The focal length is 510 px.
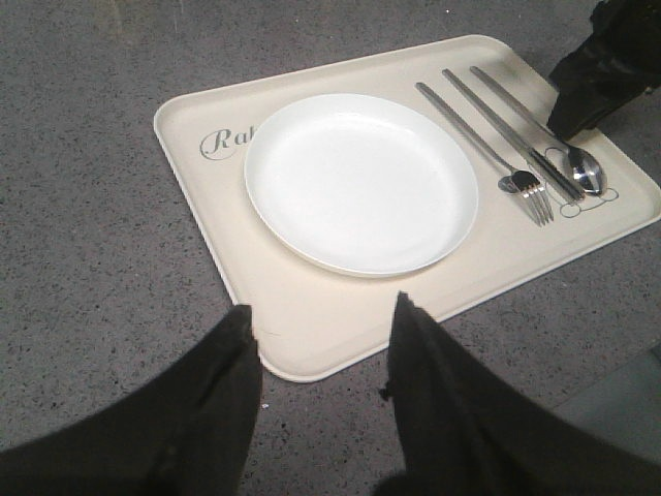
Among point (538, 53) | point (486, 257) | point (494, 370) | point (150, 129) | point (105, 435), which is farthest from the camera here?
point (538, 53)

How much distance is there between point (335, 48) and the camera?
51.5 cm

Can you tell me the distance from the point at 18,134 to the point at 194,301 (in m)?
0.20

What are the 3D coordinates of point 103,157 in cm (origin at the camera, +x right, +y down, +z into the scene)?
(-17.5, -5.2, 39.3)

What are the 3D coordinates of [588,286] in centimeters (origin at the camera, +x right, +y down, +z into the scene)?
(19.1, 4.6, 38.0)

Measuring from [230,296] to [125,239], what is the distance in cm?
9.0

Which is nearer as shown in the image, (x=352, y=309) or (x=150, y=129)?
(x=352, y=309)

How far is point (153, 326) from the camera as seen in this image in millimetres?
319

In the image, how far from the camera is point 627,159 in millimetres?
465

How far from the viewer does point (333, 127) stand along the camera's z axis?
0.44 m

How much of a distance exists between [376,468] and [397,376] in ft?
0.65

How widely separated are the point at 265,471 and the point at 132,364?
3.96 inches

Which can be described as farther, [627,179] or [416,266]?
[627,179]

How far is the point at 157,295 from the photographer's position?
331 mm

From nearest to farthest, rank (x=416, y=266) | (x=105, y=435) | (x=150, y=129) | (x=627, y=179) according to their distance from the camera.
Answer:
(x=105, y=435) → (x=416, y=266) → (x=150, y=129) → (x=627, y=179)

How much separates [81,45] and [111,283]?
0.841 ft

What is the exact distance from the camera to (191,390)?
0.262 feet

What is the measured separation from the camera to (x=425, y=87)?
0.49 meters

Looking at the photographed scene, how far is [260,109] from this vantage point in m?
0.45

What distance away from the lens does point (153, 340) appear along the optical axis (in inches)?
12.34

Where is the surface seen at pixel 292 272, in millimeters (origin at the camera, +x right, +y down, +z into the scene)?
(-27, 33, 353)

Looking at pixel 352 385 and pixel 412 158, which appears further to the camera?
pixel 412 158

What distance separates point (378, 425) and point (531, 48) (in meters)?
0.45
